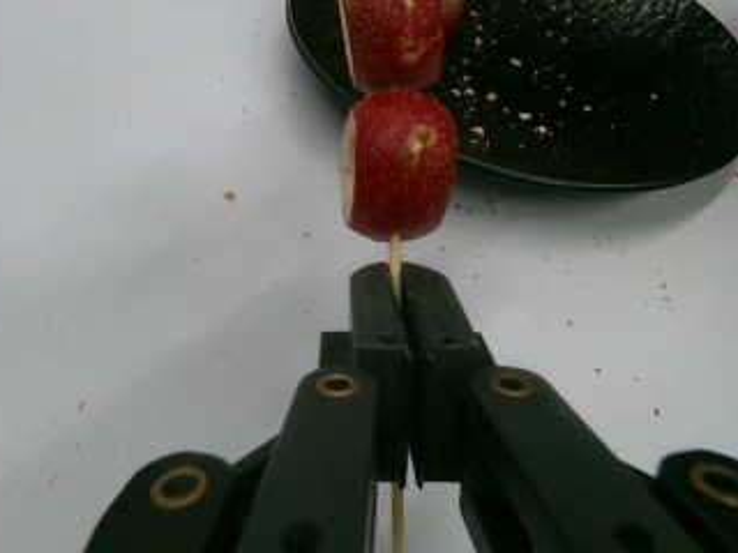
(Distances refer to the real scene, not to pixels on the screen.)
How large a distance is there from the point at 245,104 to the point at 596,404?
170 millimetres

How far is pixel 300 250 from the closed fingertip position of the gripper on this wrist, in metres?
0.062

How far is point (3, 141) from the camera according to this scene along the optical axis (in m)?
0.177

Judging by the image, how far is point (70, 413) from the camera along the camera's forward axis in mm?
127

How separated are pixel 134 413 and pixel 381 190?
0.300 feet

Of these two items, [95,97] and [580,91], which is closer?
[95,97]

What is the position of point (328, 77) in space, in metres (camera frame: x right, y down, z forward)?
(-0.015, -0.074, 0.185)

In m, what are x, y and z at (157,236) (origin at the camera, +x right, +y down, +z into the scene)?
(-0.070, -0.013, 0.163)

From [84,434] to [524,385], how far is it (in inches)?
4.41

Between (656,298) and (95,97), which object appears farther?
(95,97)

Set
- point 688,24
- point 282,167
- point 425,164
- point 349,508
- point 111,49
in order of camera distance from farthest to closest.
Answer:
point 688,24 → point 111,49 → point 282,167 → point 425,164 → point 349,508

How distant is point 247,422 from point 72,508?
45mm

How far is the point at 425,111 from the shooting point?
90mm

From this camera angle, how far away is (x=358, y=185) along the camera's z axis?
0.093 m

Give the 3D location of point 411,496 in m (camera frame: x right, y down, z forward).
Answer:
(0.010, 0.051, 0.116)

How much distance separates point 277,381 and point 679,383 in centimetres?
12.2

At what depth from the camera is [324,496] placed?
0.173 ft

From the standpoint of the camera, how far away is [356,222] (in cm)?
9.8

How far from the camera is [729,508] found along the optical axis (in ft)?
0.181

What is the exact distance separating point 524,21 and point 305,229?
17.1 centimetres

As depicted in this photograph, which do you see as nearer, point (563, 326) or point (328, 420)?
point (328, 420)

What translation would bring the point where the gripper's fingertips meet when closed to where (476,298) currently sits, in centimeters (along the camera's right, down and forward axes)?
(3.1, 0.0, 5.2)

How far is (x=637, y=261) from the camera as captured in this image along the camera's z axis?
0.605ft

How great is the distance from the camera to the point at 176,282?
15.4cm

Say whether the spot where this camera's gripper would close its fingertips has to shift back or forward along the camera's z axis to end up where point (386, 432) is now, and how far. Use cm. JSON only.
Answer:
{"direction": "back", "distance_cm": 3.4}

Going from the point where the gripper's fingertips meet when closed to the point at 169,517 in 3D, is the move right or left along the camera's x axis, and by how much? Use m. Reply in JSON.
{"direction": "left", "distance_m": 0.025}

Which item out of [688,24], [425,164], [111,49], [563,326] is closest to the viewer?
[425,164]
